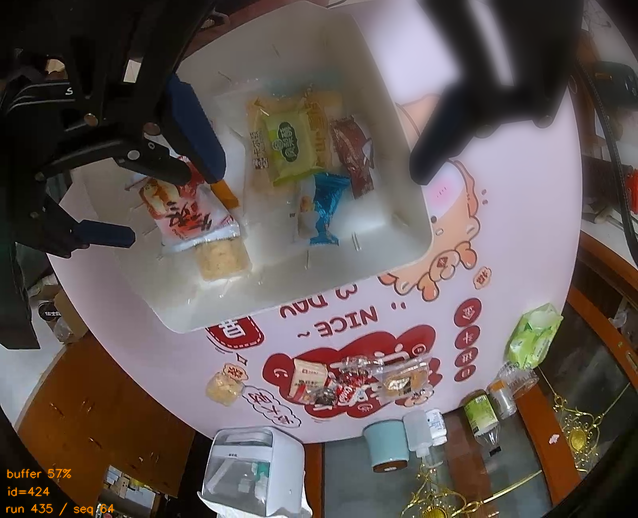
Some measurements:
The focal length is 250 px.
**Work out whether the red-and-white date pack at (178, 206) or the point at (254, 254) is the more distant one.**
the point at (254, 254)

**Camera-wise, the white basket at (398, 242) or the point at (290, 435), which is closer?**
the white basket at (398, 242)

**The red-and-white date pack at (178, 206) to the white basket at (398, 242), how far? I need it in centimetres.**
roughly 21.7 cm

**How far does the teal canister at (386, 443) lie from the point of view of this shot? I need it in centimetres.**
roughly 44.2 cm

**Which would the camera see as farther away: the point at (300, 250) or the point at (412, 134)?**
the point at (300, 250)

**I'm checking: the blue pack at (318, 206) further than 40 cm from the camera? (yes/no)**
no

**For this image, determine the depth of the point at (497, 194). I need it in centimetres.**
roughly 26.4 cm

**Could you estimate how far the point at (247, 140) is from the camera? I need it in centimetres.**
roughly 24.2 cm

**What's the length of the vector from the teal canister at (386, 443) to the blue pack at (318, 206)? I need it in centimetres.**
roughly 58.3 cm

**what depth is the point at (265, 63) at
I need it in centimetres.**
roughly 20.6 cm

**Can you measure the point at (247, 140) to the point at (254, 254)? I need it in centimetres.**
roughly 14.1 cm

